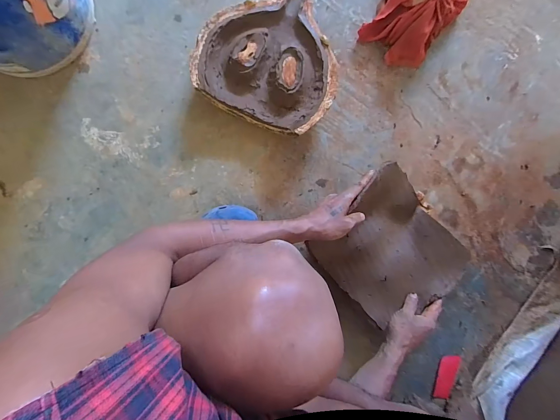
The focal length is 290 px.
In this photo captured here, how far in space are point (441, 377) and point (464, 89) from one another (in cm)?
68.3

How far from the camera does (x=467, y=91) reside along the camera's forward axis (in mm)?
650

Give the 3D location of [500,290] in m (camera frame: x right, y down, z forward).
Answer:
(0.530, 0.195, 0.689)

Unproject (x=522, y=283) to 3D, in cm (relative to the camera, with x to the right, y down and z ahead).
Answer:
(58.5, 17.8, 69.0)

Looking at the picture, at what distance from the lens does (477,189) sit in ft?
2.204

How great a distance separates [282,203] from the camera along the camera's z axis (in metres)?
0.645

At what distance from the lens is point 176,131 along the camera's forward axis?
611mm

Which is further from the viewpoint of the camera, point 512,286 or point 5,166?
point 512,286

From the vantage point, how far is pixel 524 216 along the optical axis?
67.4 centimetres

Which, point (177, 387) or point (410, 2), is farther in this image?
point (410, 2)

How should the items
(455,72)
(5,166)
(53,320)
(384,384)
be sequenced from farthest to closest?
1. (455,72)
2. (5,166)
3. (384,384)
4. (53,320)

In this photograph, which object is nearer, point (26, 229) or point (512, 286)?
point (26, 229)

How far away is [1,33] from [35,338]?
53.1cm

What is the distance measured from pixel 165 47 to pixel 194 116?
154mm

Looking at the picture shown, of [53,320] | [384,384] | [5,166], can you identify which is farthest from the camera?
[5,166]

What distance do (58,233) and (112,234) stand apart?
0.349 ft

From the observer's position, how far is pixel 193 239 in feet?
1.285

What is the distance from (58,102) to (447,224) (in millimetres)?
888

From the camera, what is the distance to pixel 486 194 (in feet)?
2.210

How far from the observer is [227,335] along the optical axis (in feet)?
0.635

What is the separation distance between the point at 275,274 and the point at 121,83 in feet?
1.928

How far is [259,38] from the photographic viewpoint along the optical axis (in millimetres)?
562

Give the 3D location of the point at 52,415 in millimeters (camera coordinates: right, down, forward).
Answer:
(-97, 87, 122)
